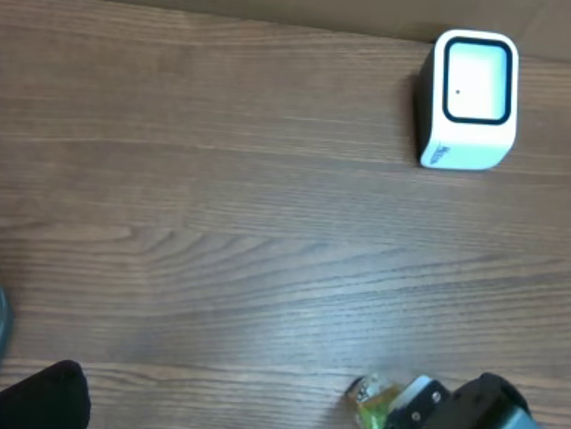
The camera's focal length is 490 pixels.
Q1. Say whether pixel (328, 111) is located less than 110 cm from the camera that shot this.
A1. Yep.

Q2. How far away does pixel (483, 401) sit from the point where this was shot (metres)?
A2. I'd estimate 0.235 m.

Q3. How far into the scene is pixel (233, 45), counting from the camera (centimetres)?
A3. It's about 55.1 cm away.

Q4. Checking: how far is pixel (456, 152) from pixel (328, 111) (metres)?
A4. Just about 0.144 m.

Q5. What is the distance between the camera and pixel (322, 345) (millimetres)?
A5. Close to 455 mm.

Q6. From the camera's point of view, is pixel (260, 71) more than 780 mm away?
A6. Nope.

